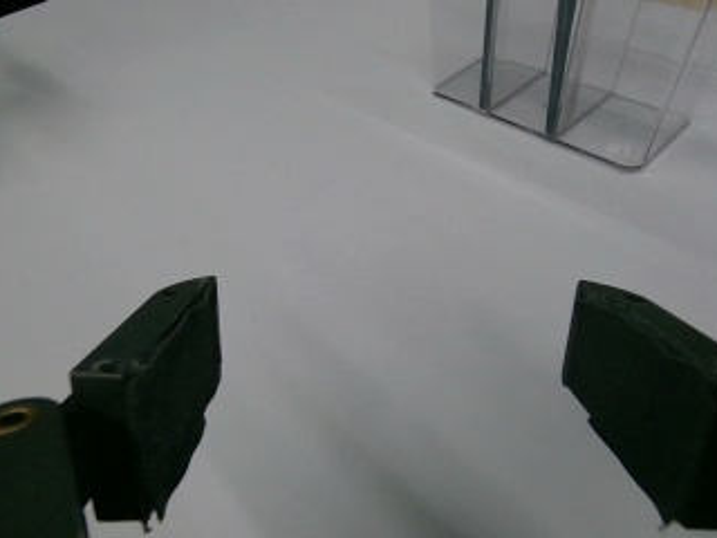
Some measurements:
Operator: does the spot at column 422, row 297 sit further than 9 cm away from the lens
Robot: yes
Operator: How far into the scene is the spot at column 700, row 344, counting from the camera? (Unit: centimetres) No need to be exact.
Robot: 7 cm
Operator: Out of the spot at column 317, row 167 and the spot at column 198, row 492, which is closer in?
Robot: the spot at column 198, row 492
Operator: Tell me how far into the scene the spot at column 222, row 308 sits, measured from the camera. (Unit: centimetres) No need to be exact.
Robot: 20 cm
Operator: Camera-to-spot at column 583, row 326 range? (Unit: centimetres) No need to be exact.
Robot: 9 cm
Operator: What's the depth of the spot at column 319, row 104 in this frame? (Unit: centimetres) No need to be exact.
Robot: 30 cm
